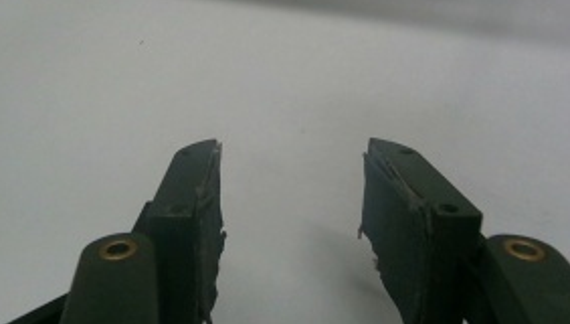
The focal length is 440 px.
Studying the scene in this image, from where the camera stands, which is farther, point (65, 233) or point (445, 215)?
point (65, 233)

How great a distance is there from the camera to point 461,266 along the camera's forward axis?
0.239 ft

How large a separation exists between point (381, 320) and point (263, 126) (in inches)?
3.10

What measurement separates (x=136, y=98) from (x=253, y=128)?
0.059 meters

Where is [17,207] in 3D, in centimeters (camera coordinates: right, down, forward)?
(-10.3, 1.7, 16.2)

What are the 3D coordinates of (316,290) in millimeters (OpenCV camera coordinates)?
(9, 36, 125)

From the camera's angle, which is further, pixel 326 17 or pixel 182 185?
pixel 326 17

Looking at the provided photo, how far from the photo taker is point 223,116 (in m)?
0.171

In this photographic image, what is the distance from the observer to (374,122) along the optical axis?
15.6cm

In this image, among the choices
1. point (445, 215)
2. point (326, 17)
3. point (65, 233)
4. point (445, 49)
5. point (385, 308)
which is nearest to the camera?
point (445, 215)

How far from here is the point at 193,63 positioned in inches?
7.58

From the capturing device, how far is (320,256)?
0.131m

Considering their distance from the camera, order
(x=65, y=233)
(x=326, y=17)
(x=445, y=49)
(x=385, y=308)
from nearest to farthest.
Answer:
(x=385, y=308) < (x=65, y=233) < (x=445, y=49) < (x=326, y=17)

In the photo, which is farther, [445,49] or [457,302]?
[445,49]

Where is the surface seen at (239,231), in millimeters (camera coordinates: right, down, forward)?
(-15, 22, 140)

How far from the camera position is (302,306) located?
12.3 cm

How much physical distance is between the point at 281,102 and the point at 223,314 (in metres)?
0.082

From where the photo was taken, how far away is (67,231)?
0.151m

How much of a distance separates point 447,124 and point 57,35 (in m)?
0.201

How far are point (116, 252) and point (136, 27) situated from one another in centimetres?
17.9

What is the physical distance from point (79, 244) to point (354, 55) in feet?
0.409

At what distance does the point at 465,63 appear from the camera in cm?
16.5

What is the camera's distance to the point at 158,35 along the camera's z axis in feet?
0.691
